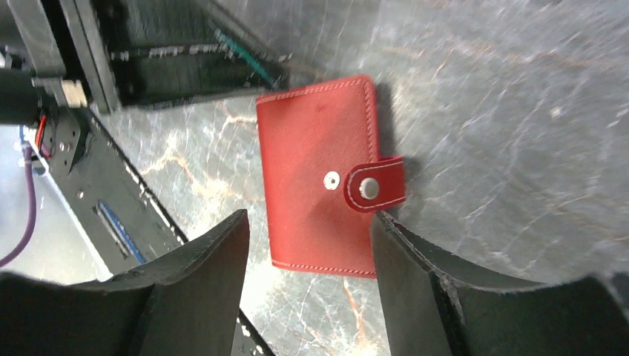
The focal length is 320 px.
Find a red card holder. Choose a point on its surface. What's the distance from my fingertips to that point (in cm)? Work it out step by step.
Where the fingertips would meet: pixel (309, 215), depth ≈ 15.0 cm
Red card holder: pixel (331, 181), depth ≈ 17.6 cm
Ahead = object depth − fingertip depth = 17.6 − 15.0 = 2.6 cm
Right of the fingertips ≈ 1.2 cm
Down from the fingertips ≈ -1.6 cm
Straight-line distance = √(ahead² + right² + down²) = √(2.6² + 1.2² + (-1.6)²) = 3.3 cm
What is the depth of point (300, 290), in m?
0.212
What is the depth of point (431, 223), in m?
0.164
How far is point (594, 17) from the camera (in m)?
0.124
